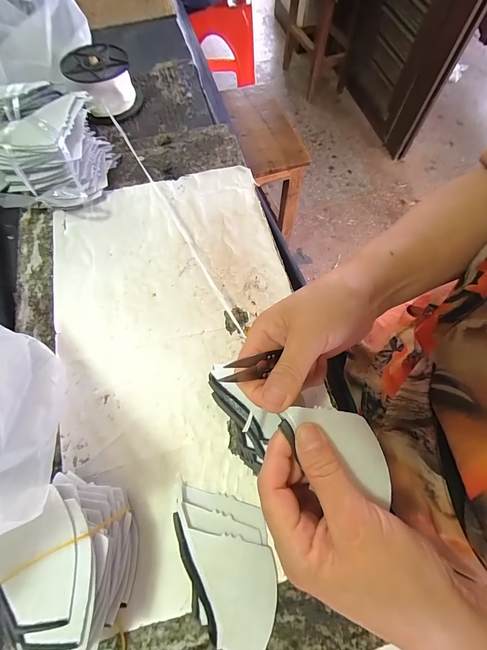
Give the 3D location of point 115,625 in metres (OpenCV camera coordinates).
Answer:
(-0.095, 0.222, 0.226)

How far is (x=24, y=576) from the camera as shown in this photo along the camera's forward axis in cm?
18.0

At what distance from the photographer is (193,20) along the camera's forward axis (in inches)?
42.48

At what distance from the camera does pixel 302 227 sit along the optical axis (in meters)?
1.332

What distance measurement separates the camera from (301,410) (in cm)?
20.4

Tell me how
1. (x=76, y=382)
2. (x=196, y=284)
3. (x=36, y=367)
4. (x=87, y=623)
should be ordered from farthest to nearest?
(x=196, y=284) > (x=76, y=382) > (x=36, y=367) > (x=87, y=623)

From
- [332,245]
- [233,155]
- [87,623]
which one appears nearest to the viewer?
[87,623]

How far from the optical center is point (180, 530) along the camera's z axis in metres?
0.243

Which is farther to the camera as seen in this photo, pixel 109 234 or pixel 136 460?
pixel 109 234

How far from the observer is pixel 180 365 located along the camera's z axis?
0.306 m

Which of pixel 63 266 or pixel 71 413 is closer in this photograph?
pixel 71 413

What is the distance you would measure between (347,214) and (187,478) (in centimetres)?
136.0

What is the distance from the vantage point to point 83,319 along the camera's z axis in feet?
1.066

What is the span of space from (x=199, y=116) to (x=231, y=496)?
51.0cm

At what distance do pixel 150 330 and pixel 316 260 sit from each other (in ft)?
3.462

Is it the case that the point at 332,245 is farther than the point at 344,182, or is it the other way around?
the point at 344,182

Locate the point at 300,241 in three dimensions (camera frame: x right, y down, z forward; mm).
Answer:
(243, -356, 1300)

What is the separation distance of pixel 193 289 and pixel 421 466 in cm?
28.9

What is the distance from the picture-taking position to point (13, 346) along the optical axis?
249mm

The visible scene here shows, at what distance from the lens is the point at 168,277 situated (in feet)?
1.135

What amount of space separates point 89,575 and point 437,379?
289mm

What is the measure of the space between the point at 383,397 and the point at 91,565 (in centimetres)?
29.9

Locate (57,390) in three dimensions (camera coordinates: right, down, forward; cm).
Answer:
(-17.9, 6.3, 29.5)
